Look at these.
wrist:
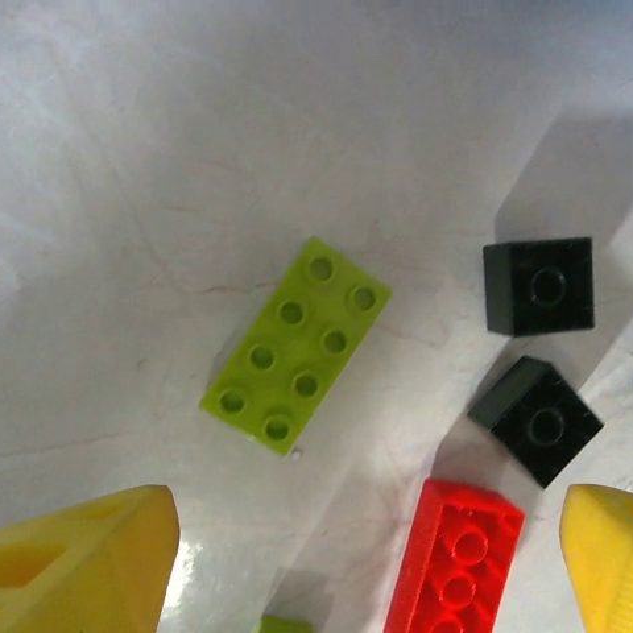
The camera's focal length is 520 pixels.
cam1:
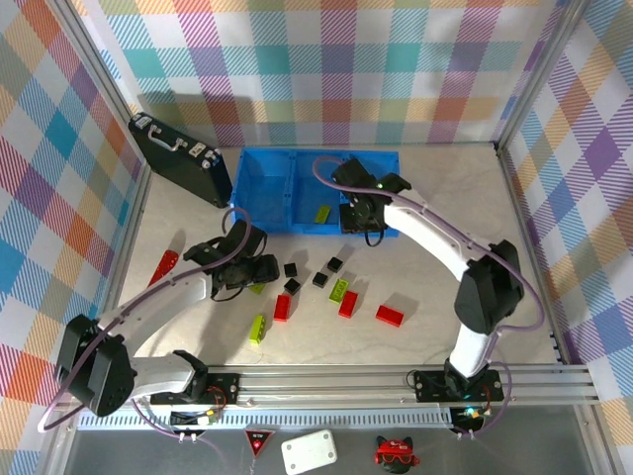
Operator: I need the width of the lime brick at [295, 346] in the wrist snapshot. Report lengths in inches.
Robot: 1.2 inches
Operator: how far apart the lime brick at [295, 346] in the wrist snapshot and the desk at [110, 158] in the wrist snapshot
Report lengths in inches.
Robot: 3.3 inches
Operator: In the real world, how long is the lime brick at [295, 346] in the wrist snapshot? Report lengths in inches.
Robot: 2.4 inches
